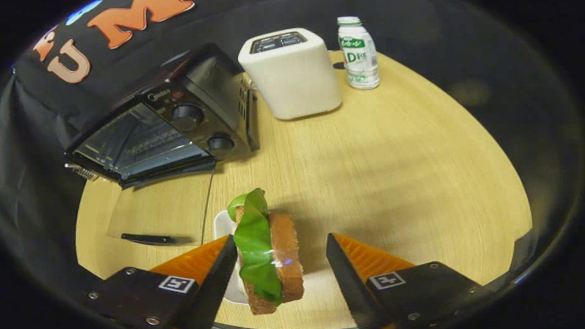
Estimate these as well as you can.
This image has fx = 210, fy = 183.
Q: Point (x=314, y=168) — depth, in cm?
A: 28.9
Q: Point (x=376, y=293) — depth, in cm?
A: 6.5
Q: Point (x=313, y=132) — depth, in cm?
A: 32.4
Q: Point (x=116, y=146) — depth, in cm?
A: 35.2
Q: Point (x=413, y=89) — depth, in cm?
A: 32.0
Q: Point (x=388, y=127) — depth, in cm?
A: 29.3
